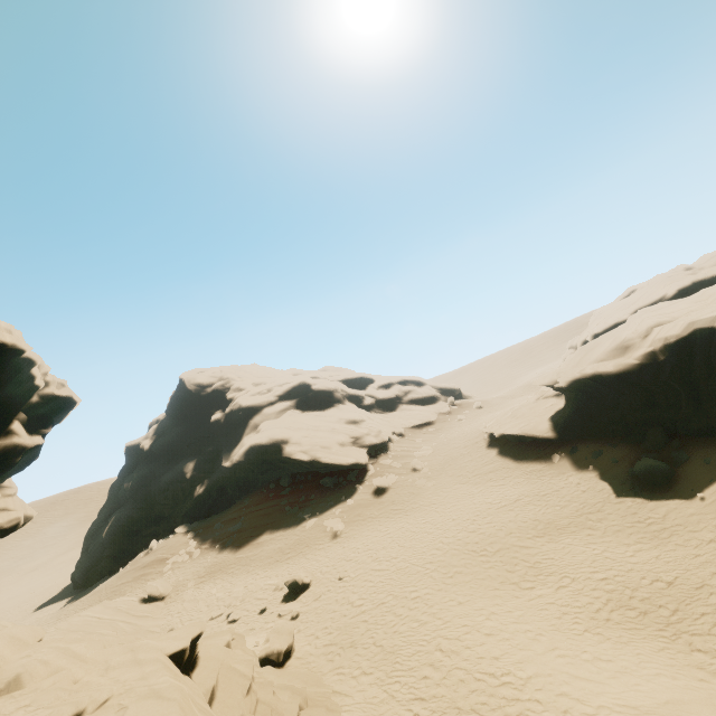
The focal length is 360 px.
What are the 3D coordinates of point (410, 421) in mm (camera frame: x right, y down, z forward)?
(6485, 7879, 44625)

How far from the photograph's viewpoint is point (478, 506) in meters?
22.7

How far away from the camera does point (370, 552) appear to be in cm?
2164

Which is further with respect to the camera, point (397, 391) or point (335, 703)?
point (397, 391)

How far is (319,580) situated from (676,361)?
22952mm

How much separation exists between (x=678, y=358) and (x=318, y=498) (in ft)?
89.5

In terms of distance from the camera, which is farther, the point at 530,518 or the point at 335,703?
the point at 530,518

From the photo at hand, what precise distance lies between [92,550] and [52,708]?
155 ft

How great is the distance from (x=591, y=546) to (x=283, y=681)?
45.7 feet

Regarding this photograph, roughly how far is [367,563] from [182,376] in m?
44.7

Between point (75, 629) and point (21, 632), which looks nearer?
point (21, 632)

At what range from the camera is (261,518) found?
31.8 meters

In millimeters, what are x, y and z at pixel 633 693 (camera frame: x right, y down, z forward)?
(7270, 8833, 9438)

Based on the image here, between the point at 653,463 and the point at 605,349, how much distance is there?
305 inches

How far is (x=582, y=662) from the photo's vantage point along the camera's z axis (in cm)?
1078

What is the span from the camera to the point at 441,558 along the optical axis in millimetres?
18172

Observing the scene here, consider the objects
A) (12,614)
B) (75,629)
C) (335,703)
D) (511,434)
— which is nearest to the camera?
(335,703)

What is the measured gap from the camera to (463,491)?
25.9 metres

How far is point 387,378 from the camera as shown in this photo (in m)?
52.9

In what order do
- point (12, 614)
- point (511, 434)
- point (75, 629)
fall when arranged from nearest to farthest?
point (75, 629) → point (511, 434) → point (12, 614)

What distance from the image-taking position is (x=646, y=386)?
20.8 m

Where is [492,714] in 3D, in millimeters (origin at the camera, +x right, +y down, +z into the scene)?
(3636, 9611, 9656)

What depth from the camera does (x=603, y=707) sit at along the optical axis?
9.08 m
